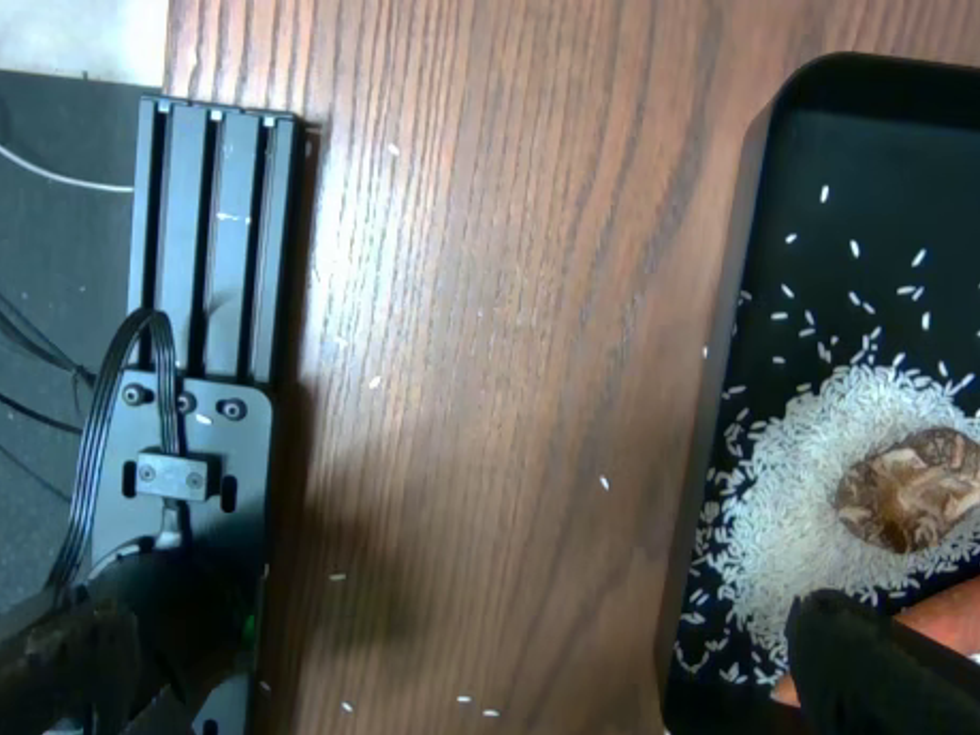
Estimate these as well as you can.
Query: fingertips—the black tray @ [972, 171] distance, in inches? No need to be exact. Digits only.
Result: 12
